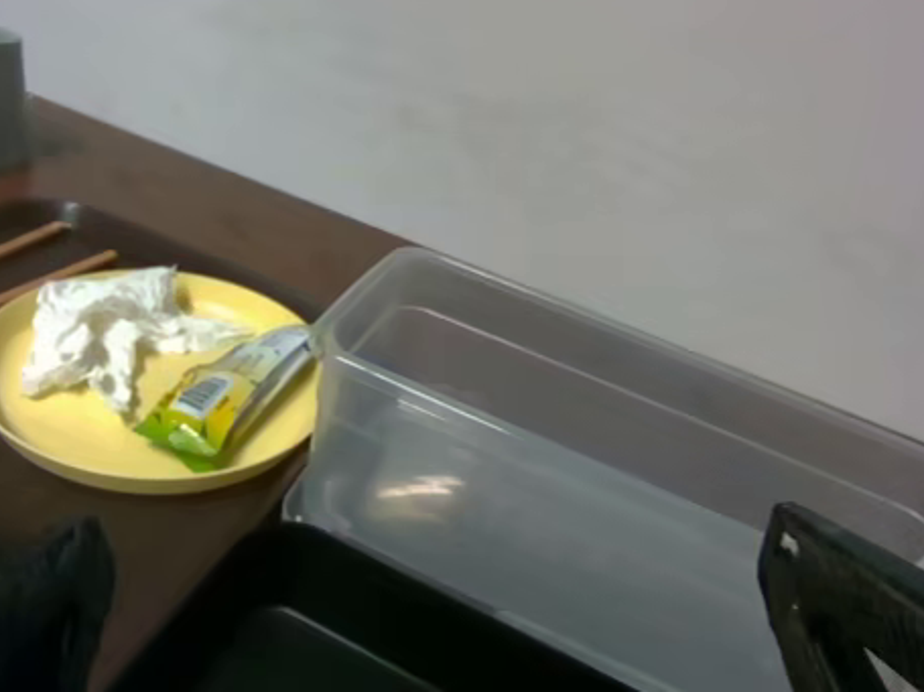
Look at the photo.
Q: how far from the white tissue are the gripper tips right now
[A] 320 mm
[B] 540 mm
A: A
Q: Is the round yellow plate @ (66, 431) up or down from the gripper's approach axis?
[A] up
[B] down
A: B
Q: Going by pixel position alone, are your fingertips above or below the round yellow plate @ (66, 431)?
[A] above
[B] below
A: B
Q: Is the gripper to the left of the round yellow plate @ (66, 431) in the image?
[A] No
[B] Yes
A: A
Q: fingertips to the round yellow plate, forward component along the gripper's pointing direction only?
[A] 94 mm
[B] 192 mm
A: B
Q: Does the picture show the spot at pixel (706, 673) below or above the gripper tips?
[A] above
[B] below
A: B
